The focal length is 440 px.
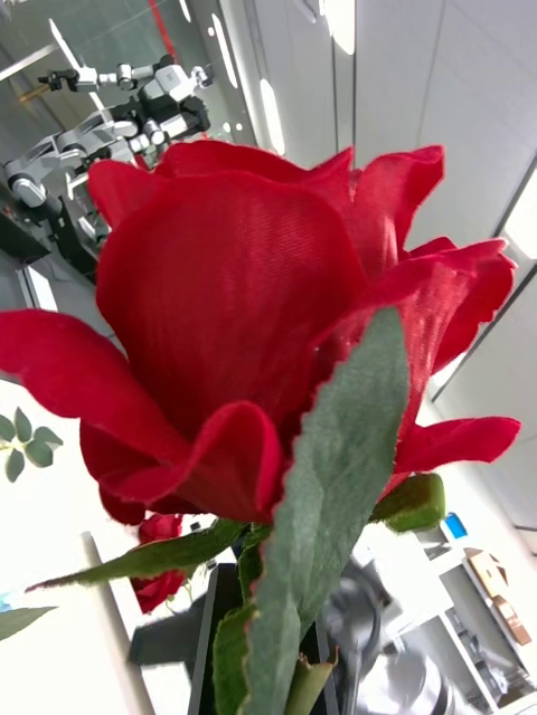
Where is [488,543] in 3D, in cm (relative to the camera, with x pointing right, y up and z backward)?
(249.4, -209.3, -488.3)

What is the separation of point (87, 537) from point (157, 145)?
2.496 metres

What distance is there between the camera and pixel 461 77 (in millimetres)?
2611

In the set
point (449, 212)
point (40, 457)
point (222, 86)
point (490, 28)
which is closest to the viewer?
point (40, 457)

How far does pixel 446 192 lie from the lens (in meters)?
3.345

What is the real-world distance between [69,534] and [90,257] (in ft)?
11.399

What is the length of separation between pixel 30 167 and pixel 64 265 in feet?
3.645

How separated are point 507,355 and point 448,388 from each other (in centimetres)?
153.2

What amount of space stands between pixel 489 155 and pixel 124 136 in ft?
7.314

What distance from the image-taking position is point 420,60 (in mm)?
2839

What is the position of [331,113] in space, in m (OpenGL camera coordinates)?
(0.647, 2.421, -4.302)

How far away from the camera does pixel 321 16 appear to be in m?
3.551

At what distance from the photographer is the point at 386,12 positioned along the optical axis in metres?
2.876

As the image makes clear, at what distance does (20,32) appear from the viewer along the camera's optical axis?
442.0cm

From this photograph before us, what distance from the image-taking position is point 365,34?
10.465ft

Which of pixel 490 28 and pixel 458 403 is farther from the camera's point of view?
pixel 458 403

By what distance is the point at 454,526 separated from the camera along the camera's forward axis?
4969 millimetres

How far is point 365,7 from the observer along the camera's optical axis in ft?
9.956

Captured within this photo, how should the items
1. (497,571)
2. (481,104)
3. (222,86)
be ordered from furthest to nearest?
(222,86)
(497,571)
(481,104)

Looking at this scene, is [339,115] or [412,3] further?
[339,115]

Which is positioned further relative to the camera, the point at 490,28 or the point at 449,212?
the point at 449,212

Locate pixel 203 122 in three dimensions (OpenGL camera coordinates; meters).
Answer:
(-0.373, 1.396, -2.576)

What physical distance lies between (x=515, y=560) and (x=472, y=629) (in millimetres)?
895
